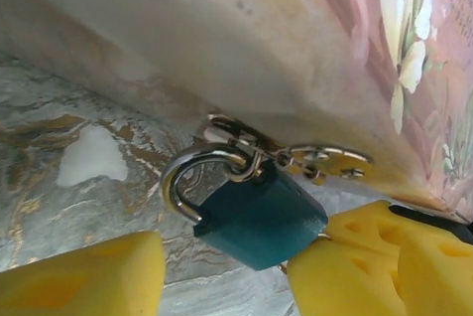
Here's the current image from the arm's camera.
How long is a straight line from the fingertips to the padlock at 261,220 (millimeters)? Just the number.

10

